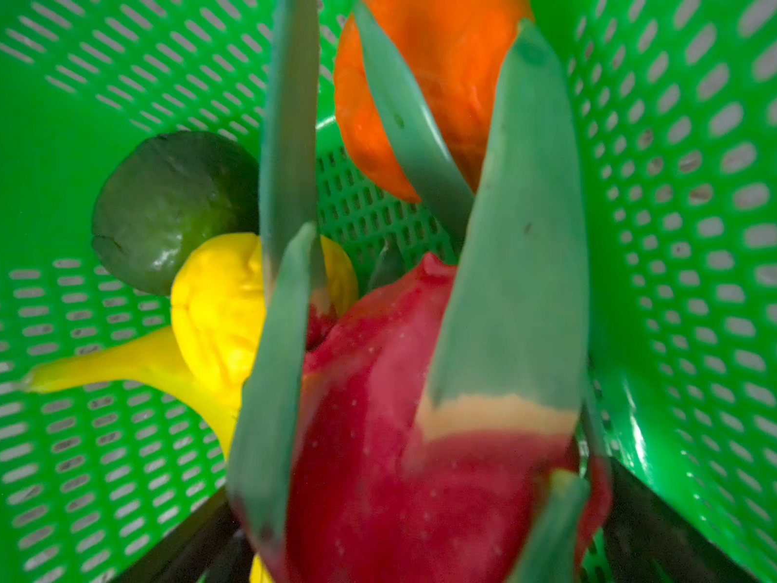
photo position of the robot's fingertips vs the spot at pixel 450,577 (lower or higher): higher
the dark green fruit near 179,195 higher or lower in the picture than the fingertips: higher
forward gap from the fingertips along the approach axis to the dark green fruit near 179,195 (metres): 0.07
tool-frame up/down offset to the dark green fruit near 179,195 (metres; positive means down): -0.06
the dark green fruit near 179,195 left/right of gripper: left
